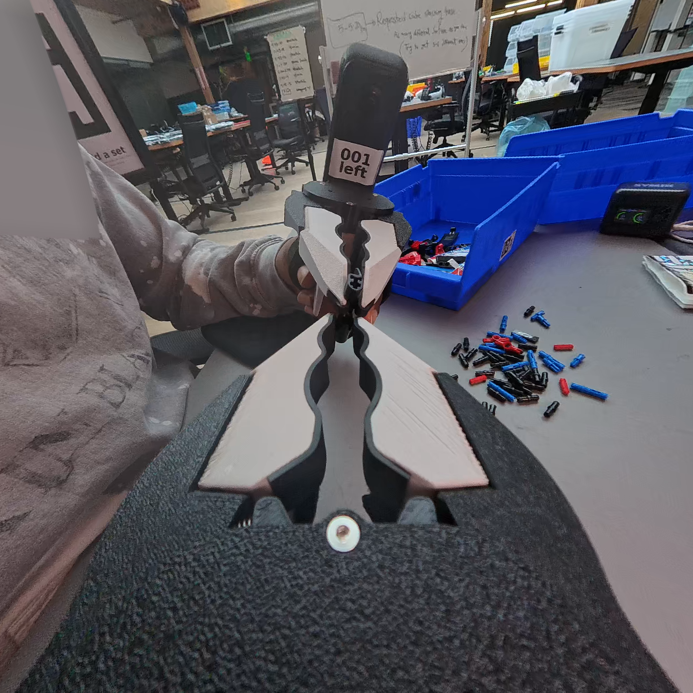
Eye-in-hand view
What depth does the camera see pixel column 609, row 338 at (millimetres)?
279 mm.

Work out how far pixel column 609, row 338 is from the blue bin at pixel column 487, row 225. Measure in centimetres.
16.0 cm.

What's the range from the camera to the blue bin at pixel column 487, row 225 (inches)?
11.2 in.

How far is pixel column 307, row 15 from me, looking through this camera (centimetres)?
473.7 cm.

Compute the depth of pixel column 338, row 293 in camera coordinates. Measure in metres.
0.143 m.

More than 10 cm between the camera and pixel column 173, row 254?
Yes.

